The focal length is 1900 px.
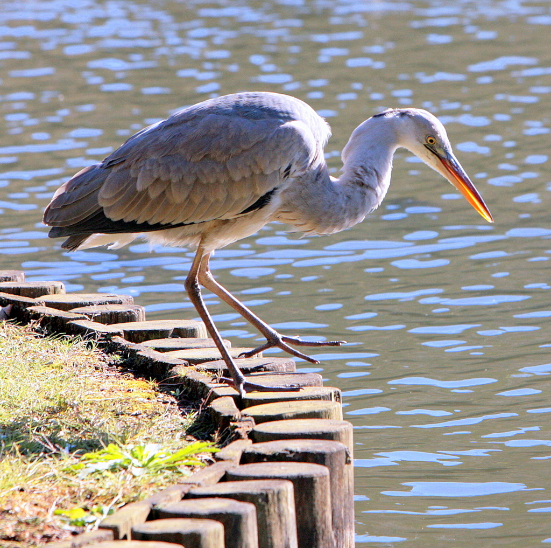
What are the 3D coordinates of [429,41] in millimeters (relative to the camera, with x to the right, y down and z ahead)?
(2979, -4508, 36844)

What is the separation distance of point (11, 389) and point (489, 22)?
32031 millimetres

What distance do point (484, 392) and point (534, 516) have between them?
3135 millimetres

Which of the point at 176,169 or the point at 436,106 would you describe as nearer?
the point at 176,169

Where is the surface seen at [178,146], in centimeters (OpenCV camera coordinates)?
(-55, -72, 1073)

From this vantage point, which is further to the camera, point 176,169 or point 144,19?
point 144,19

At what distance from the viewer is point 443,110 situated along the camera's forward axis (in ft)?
92.3

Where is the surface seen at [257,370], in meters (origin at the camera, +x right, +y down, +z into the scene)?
(-0.10, 0.53, 10.44)

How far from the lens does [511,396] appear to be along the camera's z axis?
41.9ft

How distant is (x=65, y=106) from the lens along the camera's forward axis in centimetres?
2925

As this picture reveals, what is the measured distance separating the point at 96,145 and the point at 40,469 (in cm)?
1760

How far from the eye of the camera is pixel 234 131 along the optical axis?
34.9 feet

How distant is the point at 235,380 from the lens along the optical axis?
9531mm

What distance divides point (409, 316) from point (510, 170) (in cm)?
776

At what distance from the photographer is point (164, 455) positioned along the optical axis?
7.76 metres

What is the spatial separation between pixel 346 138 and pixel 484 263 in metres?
7.96

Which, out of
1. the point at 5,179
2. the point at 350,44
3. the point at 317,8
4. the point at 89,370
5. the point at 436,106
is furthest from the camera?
the point at 317,8

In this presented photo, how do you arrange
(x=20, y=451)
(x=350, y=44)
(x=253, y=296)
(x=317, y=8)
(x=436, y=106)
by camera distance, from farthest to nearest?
1. (x=317, y=8)
2. (x=350, y=44)
3. (x=436, y=106)
4. (x=253, y=296)
5. (x=20, y=451)

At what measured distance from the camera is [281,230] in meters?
19.9

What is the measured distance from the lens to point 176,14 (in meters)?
44.6

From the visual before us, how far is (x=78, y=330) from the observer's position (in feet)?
37.7

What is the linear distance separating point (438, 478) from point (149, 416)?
232 centimetres
